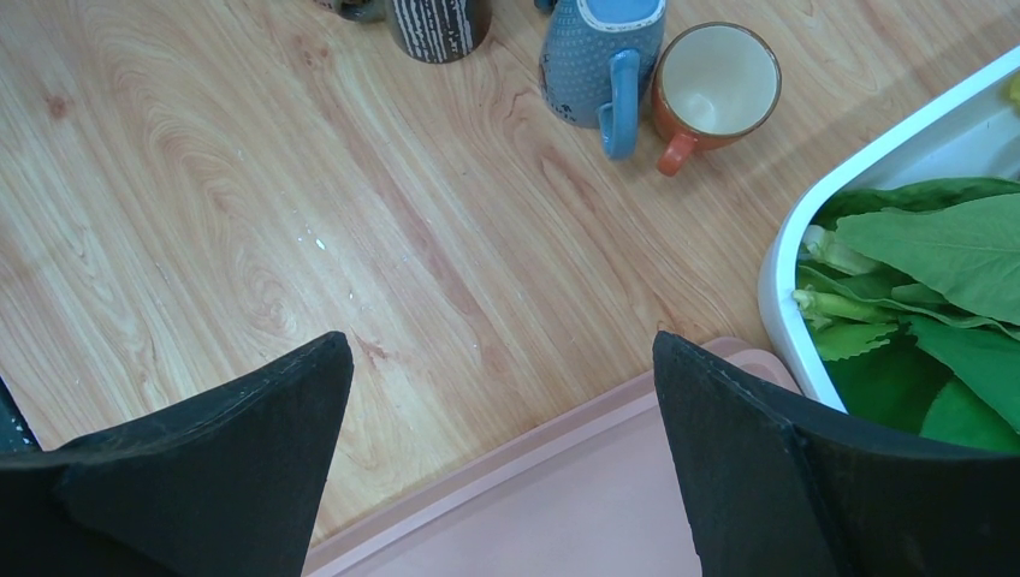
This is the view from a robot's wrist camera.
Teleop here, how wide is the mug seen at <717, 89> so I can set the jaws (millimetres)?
About 70 mm, judging by the image.
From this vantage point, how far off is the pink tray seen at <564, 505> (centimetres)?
The pink tray seen at <564, 505> sits about 29.3 cm away.
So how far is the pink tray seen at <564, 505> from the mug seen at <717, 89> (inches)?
About 9.6 in, straight-line.
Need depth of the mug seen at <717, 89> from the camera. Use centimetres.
It's roughly 27.5 cm from the lens.
